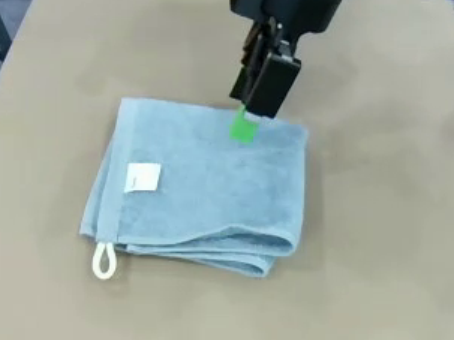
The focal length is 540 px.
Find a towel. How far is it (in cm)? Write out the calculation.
Location: (183, 190)
Edge pixels: (100, 168), (304, 204)
Span in the image = √((304 − 100)² + (204 − 168)²) = 207 px
True span ≈ 19.6 cm
Depth = focal length × true span / span in the image = 540 × 19.6 / 207 = 51.1 cm
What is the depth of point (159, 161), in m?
0.521
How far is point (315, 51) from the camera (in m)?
0.617
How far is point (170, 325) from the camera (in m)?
0.453
